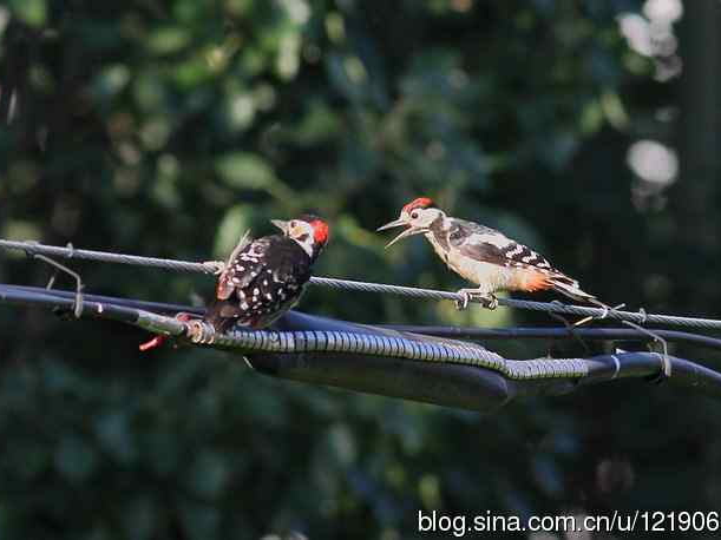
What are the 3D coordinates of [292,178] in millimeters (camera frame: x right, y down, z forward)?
(-356, -476, 21142)

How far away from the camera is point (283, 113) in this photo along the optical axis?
20.8 metres

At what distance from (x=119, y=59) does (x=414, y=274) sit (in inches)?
73.7

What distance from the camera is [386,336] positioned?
1142 centimetres

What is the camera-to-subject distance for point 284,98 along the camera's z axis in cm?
2070

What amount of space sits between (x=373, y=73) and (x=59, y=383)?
7.32ft

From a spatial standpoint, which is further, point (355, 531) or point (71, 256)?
point (355, 531)

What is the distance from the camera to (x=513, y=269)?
15717mm

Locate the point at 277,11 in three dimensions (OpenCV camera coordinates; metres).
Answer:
(-0.38, -1.20, 18.88)

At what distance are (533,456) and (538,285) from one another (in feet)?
26.8

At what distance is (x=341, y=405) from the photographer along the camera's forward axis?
20344 millimetres

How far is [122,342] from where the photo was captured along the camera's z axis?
2358cm

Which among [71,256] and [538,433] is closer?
[71,256]

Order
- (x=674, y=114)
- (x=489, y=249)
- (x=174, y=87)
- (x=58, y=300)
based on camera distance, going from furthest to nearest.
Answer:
(x=674, y=114)
(x=174, y=87)
(x=489, y=249)
(x=58, y=300)

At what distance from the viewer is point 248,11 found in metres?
19.0

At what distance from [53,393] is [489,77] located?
482cm

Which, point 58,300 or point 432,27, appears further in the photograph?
point 432,27

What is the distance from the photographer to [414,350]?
1149 centimetres

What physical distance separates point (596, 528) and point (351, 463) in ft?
25.3

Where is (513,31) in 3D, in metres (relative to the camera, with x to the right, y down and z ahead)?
(0.92, -1.44, 24.40)

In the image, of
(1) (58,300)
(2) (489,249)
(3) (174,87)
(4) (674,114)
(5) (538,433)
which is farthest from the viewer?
(4) (674,114)

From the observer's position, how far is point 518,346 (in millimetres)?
13178

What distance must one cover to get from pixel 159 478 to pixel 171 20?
2265 mm
